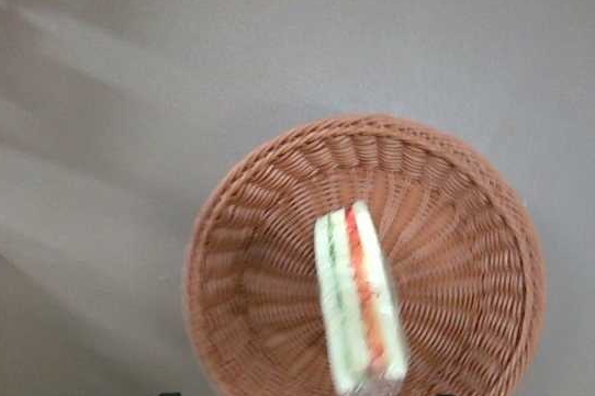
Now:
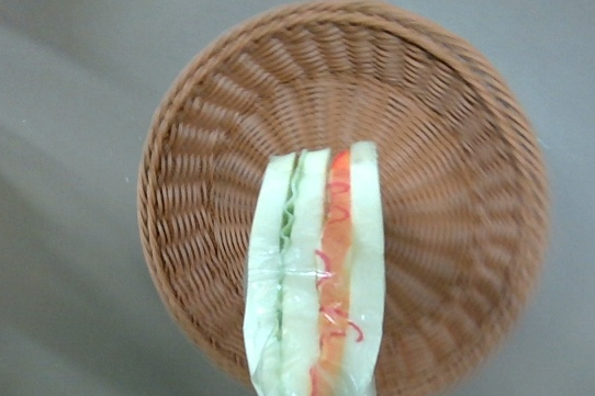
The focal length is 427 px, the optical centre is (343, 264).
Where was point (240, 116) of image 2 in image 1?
[266, 213]
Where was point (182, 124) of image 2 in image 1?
[219, 227]
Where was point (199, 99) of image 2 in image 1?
[233, 206]
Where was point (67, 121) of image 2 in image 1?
[104, 232]
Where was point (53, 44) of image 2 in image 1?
[90, 169]
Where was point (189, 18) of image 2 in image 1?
[211, 135]
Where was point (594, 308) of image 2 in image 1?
[590, 337]
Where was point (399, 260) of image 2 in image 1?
[418, 318]
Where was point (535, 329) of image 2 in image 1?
[543, 362]
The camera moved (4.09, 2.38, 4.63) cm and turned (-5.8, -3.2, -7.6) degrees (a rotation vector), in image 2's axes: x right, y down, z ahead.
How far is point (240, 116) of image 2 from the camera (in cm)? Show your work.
Same point in image 1: (266, 213)
Lens distortion: small
Without the rotation = (266, 213) rotated by (5.8, 3.2, 7.6) degrees = (300, 161)
Disparity in x = 300 − 240 = 60 px
Pixels from centre = 300 − 343 = -43 px
Depth = (focal length × move right − pixels from centre × move ahead) / disparity = (427 × 4.09 − (-43) × 4.63) / 60 = (1746.43 − (-199.09)) / 60 = 1945.52 / 60 = 32.4 cm
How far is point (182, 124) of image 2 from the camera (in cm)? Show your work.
Same point in image 1: (219, 227)
Lens distortion: small
Without the rotation = (219, 227) rotated by (5.8, 3.2, 7.6) degrees = (252, 169)
Disparity in x = 252 − 182 = 70 px
Pixels from centre = 252 − 343 = -91 px
Depth = (focal length × move right − pixels from centre × move ahead) / disparity = (427 × 4.09 − (-91) × 4.63) / 70 = (1746.43 − (-421.33)) / 70 = 2167.76 / 70 = 31.0 cm
